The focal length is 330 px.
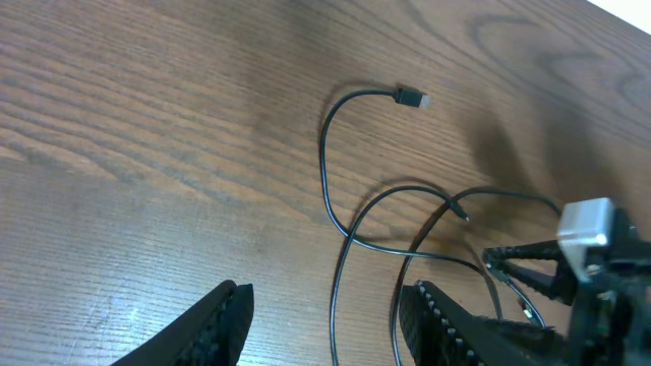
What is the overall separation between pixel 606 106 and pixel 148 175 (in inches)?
21.30

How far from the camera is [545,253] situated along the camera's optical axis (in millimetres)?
272

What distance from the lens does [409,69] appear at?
0.339 meters

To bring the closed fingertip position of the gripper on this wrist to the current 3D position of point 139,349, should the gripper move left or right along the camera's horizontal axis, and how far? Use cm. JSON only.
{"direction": "left", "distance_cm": 3.2}

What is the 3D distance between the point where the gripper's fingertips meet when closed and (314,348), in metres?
0.235

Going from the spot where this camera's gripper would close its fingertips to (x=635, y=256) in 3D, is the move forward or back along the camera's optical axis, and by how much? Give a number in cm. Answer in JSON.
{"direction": "forward", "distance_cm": 9.0}

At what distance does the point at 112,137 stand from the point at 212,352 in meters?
0.243

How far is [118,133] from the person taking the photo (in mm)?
259

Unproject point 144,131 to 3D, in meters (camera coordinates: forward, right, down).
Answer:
(0.265, -0.148, -0.042)

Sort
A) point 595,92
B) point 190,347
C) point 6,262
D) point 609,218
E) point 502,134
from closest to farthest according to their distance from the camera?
point 190,347
point 609,218
point 6,262
point 502,134
point 595,92

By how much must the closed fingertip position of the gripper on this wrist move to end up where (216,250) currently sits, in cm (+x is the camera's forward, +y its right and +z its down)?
(18.2, -9.3, 2.3)

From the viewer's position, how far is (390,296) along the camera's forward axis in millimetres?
323

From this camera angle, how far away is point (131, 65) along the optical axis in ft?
0.865

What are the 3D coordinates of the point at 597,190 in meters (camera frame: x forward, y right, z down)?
(0.414, 0.341, 0.009)

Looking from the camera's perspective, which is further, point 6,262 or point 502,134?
point 502,134

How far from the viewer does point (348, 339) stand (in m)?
0.309

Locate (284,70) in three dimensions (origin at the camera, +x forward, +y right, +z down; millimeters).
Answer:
(300, -40, -103)

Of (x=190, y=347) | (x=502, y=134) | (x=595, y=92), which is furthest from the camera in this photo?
(x=595, y=92)

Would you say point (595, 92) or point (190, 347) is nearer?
point (190, 347)

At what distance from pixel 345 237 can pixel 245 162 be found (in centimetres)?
11.4

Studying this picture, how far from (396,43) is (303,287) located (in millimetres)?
257

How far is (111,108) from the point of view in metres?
0.258

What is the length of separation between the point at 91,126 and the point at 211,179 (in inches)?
3.84

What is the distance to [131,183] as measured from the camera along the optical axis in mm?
260

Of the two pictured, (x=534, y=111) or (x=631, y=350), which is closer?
(x=631, y=350)

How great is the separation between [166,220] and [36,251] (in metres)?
0.090

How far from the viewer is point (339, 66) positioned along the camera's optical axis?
1.039 ft
